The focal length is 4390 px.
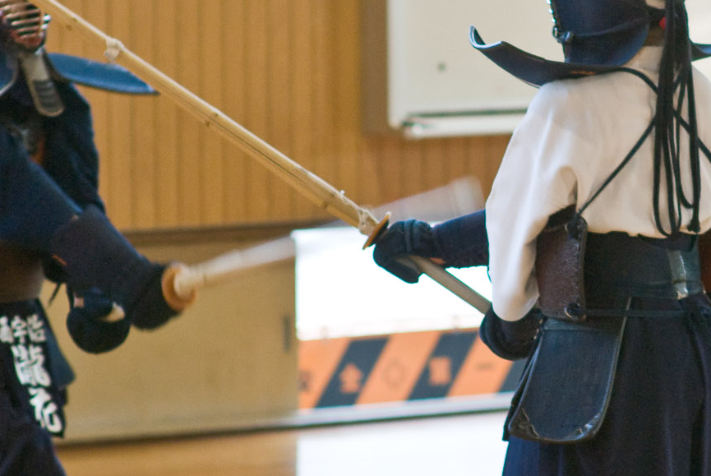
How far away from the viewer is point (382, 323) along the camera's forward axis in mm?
18063

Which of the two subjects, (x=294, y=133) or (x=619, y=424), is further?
(x=294, y=133)

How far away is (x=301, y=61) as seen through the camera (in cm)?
1675

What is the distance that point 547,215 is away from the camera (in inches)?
259

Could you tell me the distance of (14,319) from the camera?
26.8ft

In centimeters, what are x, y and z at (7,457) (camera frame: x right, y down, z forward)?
(-63, 40, 794)

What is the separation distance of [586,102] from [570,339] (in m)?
0.38

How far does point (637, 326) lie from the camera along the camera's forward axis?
22.1 ft

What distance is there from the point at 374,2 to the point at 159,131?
1145 mm

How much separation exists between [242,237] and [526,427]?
10.0 metres

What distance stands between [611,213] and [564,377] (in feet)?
0.88

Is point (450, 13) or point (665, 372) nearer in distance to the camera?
point (665, 372)

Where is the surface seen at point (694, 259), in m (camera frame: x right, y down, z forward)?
(0.53, 0.03, 6.88)

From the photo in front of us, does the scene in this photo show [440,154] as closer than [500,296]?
No

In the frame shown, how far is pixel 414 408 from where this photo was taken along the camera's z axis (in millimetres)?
17786

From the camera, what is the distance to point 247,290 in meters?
16.7

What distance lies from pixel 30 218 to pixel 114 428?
8.54 metres

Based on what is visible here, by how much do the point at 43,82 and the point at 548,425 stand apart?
1.70 m

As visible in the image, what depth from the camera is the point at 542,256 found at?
681cm

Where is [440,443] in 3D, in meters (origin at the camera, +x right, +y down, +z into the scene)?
(0.32, 0.77, 16.38)

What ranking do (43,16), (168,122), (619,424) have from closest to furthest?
(619,424) → (43,16) → (168,122)

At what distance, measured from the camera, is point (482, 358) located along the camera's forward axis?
18.8 metres

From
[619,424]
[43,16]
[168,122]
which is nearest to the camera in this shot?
[619,424]
